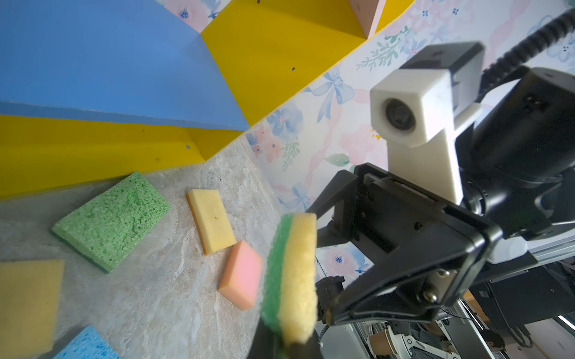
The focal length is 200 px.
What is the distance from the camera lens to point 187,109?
25.5cm

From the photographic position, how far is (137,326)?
23.4 cm

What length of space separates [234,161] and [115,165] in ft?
1.09

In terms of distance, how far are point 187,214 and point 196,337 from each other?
7.05 inches

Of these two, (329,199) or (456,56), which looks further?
(329,199)

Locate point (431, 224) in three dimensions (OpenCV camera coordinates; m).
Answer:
(0.088, 0.022, 0.118)

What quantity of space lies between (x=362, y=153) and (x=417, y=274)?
64.5 cm

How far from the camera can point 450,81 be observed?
0.09 meters

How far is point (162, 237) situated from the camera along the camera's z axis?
30.7 cm

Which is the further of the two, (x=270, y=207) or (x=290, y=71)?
(x=270, y=207)

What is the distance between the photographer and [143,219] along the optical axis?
27.5 centimetres

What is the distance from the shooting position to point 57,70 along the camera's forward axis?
0.465 feet

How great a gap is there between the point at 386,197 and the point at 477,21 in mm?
763

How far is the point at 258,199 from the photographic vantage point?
61.7 centimetres

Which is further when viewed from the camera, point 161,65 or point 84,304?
point 161,65

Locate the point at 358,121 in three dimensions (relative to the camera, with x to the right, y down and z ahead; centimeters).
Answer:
(26.1, -20.3, 69.4)

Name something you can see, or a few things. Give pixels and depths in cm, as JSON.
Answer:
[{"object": "floor", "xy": [156, 295], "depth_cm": 26.5}]

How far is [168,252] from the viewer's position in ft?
1.00
